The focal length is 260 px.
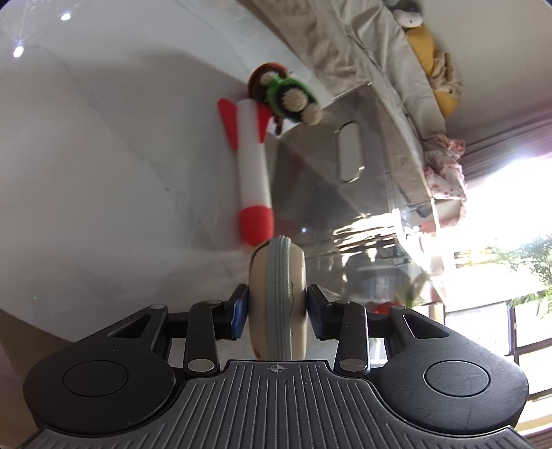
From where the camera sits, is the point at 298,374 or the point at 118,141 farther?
the point at 118,141

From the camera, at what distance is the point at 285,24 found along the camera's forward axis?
0.70 meters

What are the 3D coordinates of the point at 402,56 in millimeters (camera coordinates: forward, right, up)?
(1199, 781, 1084)

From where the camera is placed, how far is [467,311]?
2.57m

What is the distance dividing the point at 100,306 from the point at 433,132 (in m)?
2.15

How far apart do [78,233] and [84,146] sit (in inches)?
2.80

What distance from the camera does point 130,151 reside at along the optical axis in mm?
190

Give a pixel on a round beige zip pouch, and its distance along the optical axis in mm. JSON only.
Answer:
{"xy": [277, 296], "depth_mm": 122}

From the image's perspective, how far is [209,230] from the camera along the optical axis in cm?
24.0

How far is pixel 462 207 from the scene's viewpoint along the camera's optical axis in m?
1.39

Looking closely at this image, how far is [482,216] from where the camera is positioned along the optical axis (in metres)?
2.07

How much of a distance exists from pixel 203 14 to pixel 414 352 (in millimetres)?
469

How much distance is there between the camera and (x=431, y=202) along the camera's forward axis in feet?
1.45

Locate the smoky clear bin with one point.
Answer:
(345, 193)

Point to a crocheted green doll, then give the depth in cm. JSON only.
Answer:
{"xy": [286, 94], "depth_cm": 24.6}

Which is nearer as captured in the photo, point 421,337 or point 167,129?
point 421,337

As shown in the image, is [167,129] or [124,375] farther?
[167,129]

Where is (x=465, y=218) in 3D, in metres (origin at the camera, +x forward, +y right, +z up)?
(1.463, 1.322, 0.083)

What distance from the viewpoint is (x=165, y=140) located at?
0.721 ft

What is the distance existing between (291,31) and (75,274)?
0.97m
